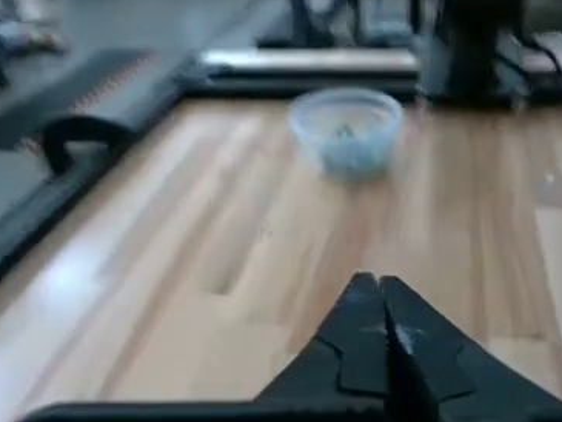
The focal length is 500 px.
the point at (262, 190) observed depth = 47.4 centimetres.
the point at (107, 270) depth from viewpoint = 40.5 centimetres.
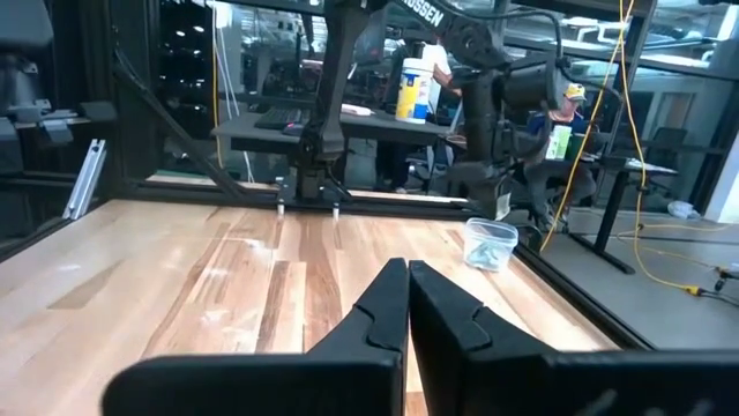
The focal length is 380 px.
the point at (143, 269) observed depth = 47.5 centimetres.
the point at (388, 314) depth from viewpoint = 7.1 centimetres.
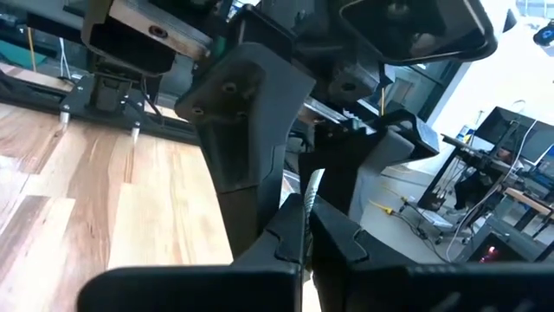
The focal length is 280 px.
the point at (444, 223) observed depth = 346.2 centimetres.
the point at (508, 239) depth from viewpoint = 246.6 centimetres.
